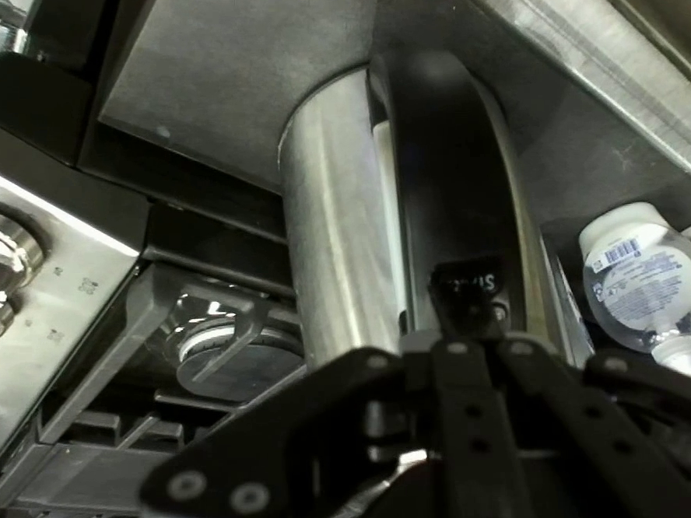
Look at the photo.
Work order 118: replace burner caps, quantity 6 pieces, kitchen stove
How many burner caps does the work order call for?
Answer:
The work order calls for 6 burner caps.
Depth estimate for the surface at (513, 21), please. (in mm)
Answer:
Its depth is about 313 mm.
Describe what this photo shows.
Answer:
A black gripper is reaching toward a metal cylinder with a large black handle, which stands on a grey counter. To the left is a stove with dark grates, a burner and a silver front panel with knobs. On the right is a clear bottle with a white top and a printed label.
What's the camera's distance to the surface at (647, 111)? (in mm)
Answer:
The depth is 374 mm.
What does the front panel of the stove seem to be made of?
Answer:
Brushed metal, likely stainless steel
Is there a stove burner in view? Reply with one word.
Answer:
Yes
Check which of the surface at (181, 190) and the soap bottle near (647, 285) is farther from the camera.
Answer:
That's the soap bottle near (647, 285).
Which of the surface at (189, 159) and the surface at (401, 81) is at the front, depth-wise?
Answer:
It's the surface at (401, 81).
